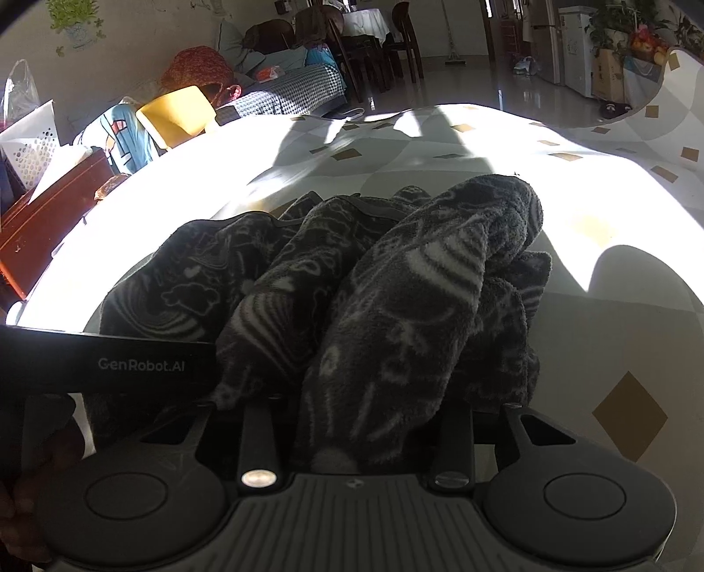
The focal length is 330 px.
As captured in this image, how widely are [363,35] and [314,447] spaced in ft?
8.199

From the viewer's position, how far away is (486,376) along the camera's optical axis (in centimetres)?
10.1

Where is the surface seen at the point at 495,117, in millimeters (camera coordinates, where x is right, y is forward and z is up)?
(295, 560, 394)

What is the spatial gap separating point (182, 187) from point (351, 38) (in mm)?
1976

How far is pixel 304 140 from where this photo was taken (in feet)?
2.239

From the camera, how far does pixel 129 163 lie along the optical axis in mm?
613

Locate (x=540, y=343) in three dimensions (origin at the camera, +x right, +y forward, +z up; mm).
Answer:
(109, 170, -22)

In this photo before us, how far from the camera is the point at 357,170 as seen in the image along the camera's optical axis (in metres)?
0.398

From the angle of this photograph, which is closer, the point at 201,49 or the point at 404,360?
the point at 404,360

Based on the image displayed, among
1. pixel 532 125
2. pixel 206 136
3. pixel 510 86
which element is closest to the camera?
pixel 532 125

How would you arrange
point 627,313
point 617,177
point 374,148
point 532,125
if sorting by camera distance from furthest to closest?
point 532,125 → point 374,148 → point 617,177 → point 627,313

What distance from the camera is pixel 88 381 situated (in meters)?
0.070

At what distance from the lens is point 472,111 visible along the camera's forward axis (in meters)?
0.589

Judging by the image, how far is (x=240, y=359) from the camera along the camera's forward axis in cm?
9.9

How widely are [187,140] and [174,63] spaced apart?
89.6 centimetres

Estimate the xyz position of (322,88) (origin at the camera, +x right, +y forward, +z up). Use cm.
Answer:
(-17.8, 152.7, 120.3)

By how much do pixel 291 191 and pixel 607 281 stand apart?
35.6 cm

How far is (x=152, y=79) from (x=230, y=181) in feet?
3.968

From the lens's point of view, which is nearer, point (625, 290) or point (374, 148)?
point (625, 290)

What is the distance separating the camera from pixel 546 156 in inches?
13.00

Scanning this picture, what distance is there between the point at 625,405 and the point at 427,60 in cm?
431.7

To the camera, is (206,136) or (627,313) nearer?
(627,313)

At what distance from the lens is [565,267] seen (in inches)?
7.99
